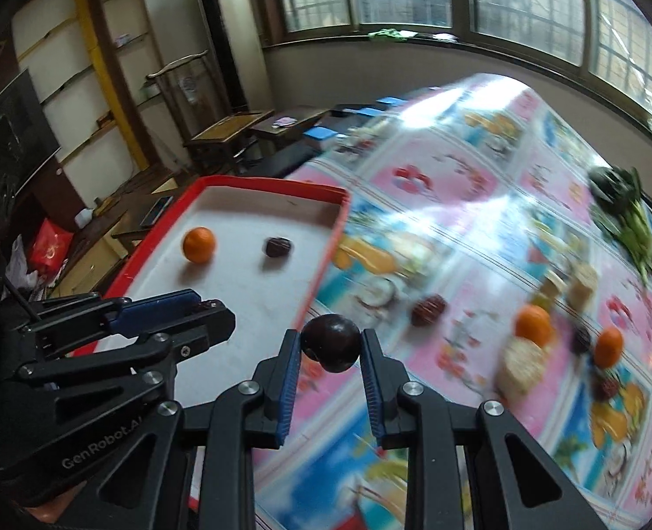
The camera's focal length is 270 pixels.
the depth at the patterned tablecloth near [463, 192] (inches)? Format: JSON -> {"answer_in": 11}
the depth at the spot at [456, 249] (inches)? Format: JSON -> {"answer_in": 9}
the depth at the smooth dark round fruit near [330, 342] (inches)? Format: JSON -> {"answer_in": 4}
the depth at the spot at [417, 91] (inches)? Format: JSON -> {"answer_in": 22}
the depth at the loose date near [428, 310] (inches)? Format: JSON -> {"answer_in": 7}
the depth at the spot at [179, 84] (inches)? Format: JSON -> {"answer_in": 45}
